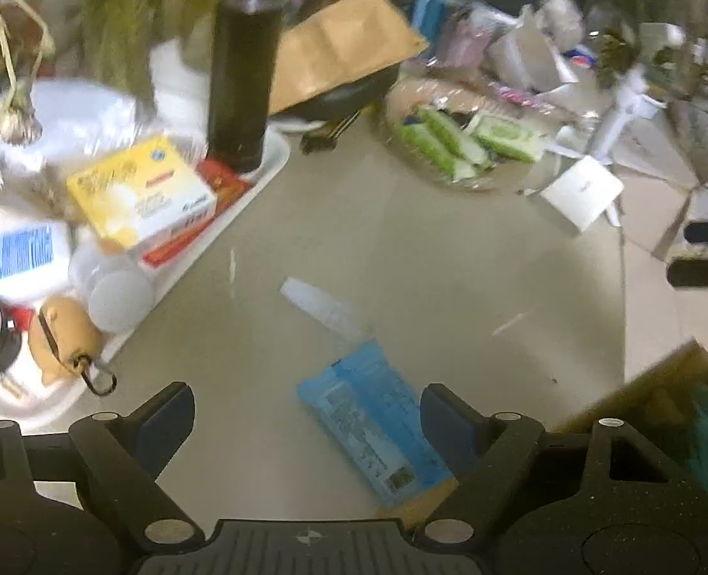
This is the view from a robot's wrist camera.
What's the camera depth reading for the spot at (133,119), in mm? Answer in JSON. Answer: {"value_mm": 388}
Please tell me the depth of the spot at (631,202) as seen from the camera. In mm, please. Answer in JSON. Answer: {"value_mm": 1213}
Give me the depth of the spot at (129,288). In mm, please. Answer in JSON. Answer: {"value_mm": 294}
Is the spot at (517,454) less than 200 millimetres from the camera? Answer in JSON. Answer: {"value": true}
